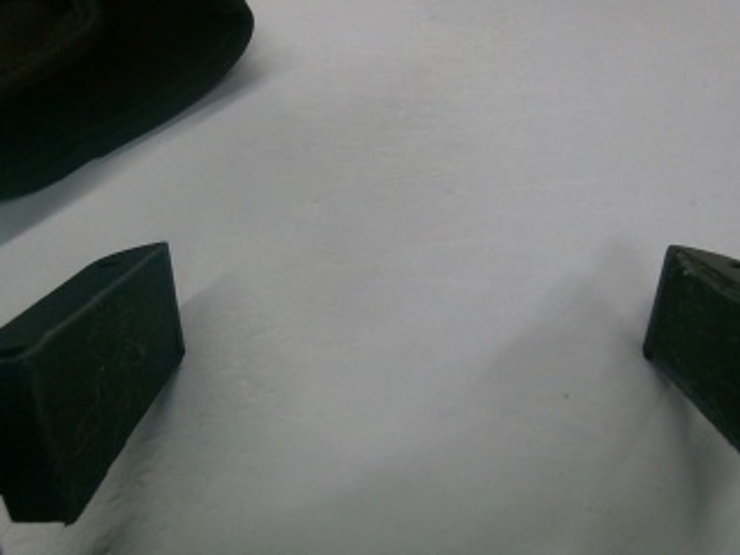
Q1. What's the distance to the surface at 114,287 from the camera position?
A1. approximately 0.072 m

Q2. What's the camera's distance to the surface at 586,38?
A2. approximately 0.134 m

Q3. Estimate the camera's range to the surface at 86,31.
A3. approximately 0.105 m

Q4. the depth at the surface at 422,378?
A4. approximately 0.096 m

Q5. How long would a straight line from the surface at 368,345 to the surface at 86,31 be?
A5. approximately 0.088 m

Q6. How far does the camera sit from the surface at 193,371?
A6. approximately 0.097 m

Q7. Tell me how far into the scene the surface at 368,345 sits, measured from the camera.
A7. approximately 0.099 m

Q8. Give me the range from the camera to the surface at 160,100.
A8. approximately 0.118 m

